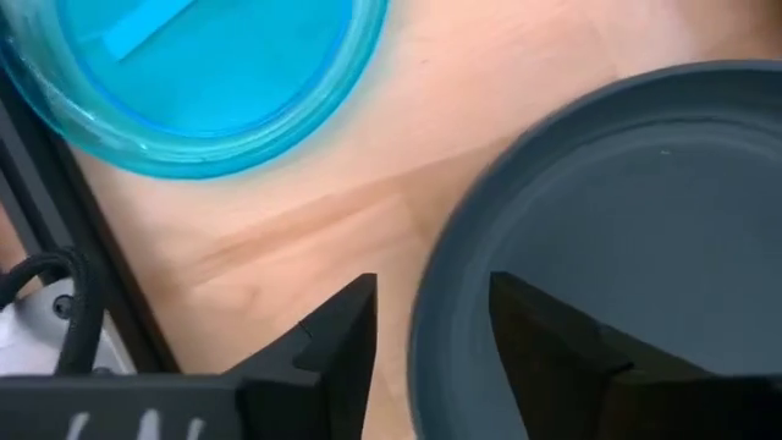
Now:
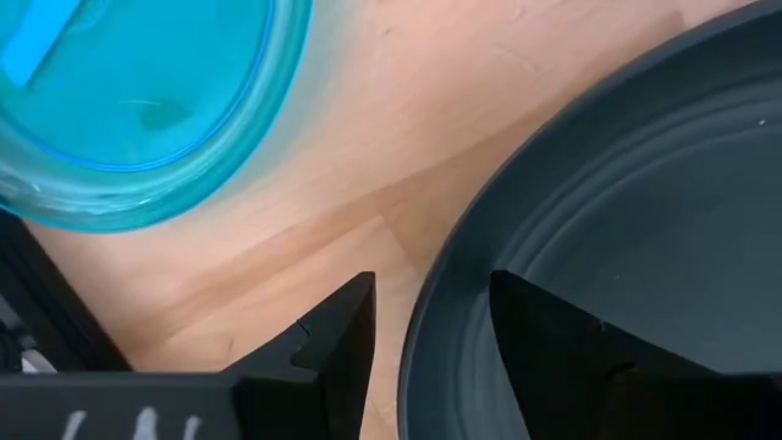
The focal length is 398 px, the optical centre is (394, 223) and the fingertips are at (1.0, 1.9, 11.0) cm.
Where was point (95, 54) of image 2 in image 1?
[190, 43]
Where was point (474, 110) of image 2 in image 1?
[477, 123]
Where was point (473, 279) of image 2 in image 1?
[464, 252]
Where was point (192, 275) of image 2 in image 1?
[231, 229]
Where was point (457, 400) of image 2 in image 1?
[448, 359]
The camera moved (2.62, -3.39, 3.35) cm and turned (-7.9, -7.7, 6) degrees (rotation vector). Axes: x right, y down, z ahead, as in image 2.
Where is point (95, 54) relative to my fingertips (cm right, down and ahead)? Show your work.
Same point in image 1: (190, 43)
Lens distortion: small
Without the rotation = (190, 43) rotated by (7.9, 7.7, -6) degrees = (222, 7)
Disparity in x = 222 - 95 = 127 px
Pixels from centre = 222 - 394 = -172 px
Depth = (focal length * move right - pixels from centre * move ahead) / disparity = (398 * 2.62 - (-172) * 3.35) / 127 = (1042.76 - (-576.2)) / 127 = 1618.96 / 127 = 12.7 cm
Right of the camera ~ -9.7 cm
Down from the camera ~ -5.5 cm
From the fingertips = (right, down, depth) - fingertips = (-9.7, -5.5, 12.7) - (1.0, 1.9, 11.0) = (-10.7, -7.4, 1.7) cm
Between the fingers? no
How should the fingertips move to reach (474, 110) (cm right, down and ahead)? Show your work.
Same point in image 1: (477, 123)
Lens distortion: small
Without the rotation = (477, 123) rotated by (7.9, 7.7, -6) degrees = (525, 45)
Disparity in y = 45 - 110 = -65 px
Pixels from centre = 45 - 223 = -178 px
Depth = (focal length * move down - pixels from centre * move ahead) / disparity = (398 * (-3.39) - (-178) * 3.35) / (-65) = (-1349.22 - (-596.3)) / (-65) = -752.92 / (-65) = 11.6 cm
Right of the camera = (x - centre x) * depth / focal length = (474 - 394) * 11.6 / 398 = 2.3 cm
Down from the camera = (y - centre y) * depth / focal length = (110 - 223) * 11.6 / 398 = -3.3 cm
From the fingertips = (right, down, depth) - fingertips = (2.3, -3.3, 11.6) - (1.0, 1.9, 11.0) = (1.3, -5.2, 0.6) cm
Between the fingers? no
